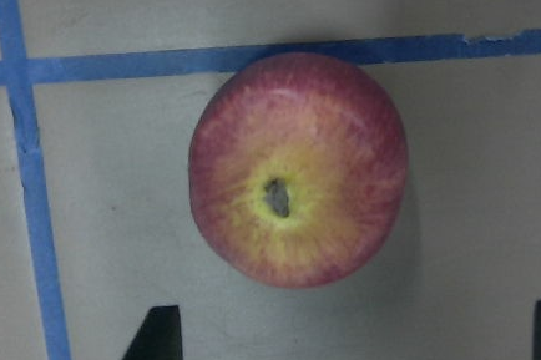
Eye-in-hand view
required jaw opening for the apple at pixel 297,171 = 6.8 centimetres
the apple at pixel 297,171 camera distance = 17.5 centimetres
